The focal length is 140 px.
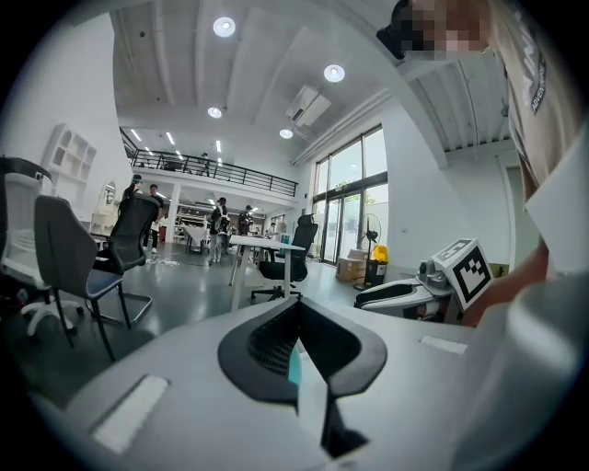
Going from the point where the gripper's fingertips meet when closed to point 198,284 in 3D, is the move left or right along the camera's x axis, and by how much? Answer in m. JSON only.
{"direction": "left", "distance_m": 1.353}

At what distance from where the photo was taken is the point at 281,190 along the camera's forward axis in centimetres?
612.1

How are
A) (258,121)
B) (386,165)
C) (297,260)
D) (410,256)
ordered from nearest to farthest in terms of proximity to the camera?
(297,260), (410,256), (386,165), (258,121)

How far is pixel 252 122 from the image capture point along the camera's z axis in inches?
191.45

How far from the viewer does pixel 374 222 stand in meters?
3.29

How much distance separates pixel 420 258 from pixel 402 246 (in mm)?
412

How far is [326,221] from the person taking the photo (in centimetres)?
493.5

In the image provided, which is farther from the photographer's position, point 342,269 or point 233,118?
point 233,118

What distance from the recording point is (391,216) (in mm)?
2583

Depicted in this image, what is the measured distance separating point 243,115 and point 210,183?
3.11m

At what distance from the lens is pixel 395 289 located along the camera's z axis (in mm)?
197

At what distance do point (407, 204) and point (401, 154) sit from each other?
3.833 feet

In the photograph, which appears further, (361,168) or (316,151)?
(316,151)

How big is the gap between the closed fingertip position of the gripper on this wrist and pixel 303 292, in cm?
213.7

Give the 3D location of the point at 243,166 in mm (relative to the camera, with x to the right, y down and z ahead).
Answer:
(-2229, -2805, 5332)

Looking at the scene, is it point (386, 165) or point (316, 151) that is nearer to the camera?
point (386, 165)

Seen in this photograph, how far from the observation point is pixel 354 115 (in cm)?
322.7

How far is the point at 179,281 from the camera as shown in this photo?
1550 mm

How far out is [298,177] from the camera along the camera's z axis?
6436 mm

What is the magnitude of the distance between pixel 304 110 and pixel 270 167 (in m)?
2.84

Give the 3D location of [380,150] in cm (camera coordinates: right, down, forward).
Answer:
(232.0, -229.0, 315.2)

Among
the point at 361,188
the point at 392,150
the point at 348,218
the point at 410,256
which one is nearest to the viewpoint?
the point at 410,256

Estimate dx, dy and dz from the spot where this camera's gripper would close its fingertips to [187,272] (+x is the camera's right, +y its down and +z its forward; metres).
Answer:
(-1.824, 0.607, 1.813)

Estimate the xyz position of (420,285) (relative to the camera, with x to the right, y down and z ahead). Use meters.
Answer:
(0.188, 0.080, 0.162)

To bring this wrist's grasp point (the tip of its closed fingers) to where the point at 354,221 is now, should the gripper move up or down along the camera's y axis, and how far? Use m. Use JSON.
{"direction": "up", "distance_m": 0.408}

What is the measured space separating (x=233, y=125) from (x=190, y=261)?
5687mm

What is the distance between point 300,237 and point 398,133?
3.36 m
